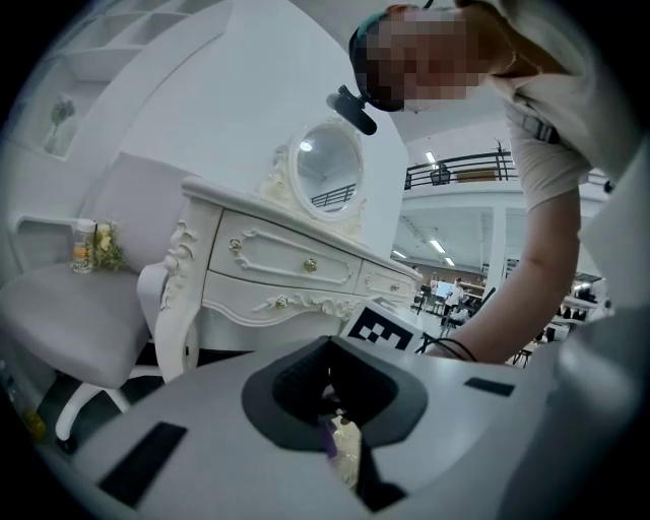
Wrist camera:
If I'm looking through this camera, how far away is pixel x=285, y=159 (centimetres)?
Depth: 65 centimetres.

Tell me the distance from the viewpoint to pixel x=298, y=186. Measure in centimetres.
Estimated at 70 centimetres.

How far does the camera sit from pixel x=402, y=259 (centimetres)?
Pixel x=402, y=259 sits about 540 centimetres away.

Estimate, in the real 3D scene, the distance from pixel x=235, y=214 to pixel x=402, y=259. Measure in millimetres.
Roughly 6004 millimetres in a straight line.

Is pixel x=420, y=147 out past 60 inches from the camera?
Yes.

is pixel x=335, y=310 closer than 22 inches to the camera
Yes.

